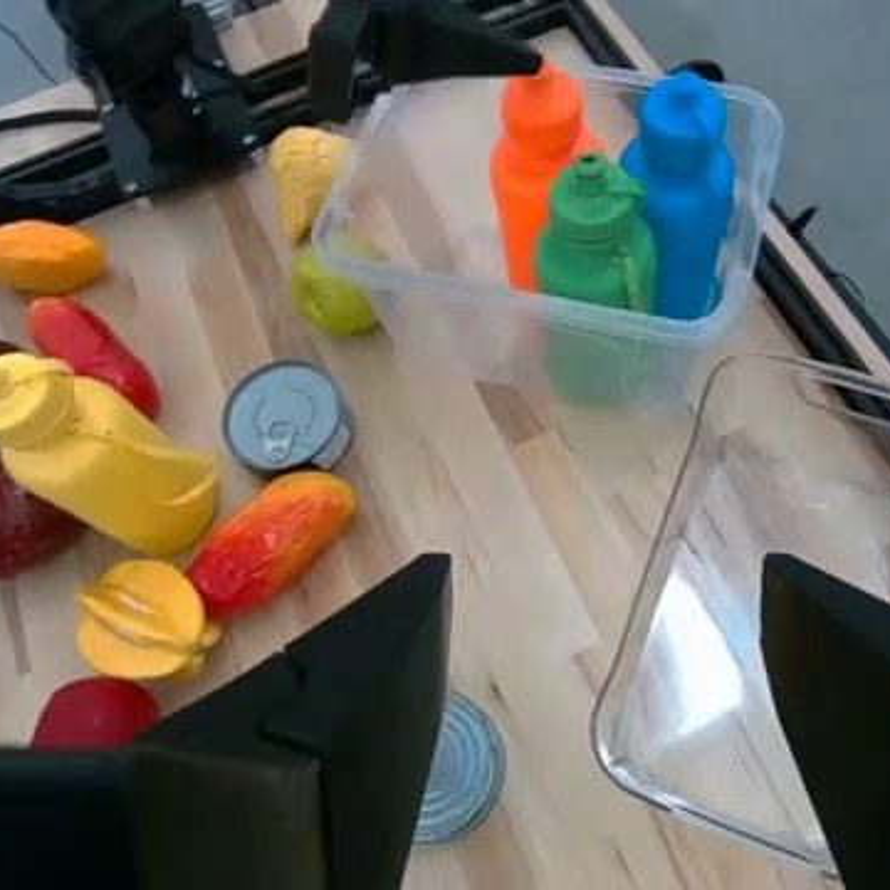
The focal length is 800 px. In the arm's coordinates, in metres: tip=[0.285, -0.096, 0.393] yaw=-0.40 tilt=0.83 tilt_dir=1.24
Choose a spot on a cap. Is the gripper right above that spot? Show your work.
Cap: at (16, 404)
Spot straight below the gripper: (603, 790)
Offset right in the picture ≈ -0.291 m
Offset up in the picture ≈ 0.169 m
Picture right, in the arm's axes = (cos(yaw), sin(yaw)) = (cos(-0.40), sin(-0.40)) = (0.921, -0.389)
Picture up, in the arm's axes = (-sin(yaw), cos(yaw)) = (0.389, 0.921)
Move = offset right × picture right + offset up × picture up = -0.291 × (0.921, -0.389) + 0.169 × (0.389, 0.921) = (-0.202, 0.269) m
Target = tip + move = (0.285, -0.096) + (-0.202, 0.269) = (0.083, 0.173) m
Distance to move = √((-0.202)² + 0.269²) = 0.336 m
Lined up (within 0.02 m)? 0.336 ≥ 0.02, so no
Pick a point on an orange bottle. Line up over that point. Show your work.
Orange bottle: at (542, 139)
Spot straight below the gripper: (603, 790)
Offset right in the picture ≈ -0.021 m
Offset up in the picture ≈ 0.334 m
Picture right, in the arm's axes = (cos(yaw), sin(yaw)) = (cos(-0.40), sin(-0.40)) = (0.921, -0.389)
Picture up, in the arm's axes = (-sin(yaw), cos(yaw)) = (0.389, 0.921)
Move = offset right × picture right + offset up × picture up = -0.021 × (0.921, -0.389) + 0.334 × (0.389, 0.921) = (0.111, 0.316) m
Target = tip + move = (0.285, -0.096) + (0.111, 0.316) = (0.396, 0.220) m
Distance to move = √(0.111² + 0.316²) = 0.335 m
Lined up before moving (within 0.02 m)? 0.335 ≥ 0.02, so no
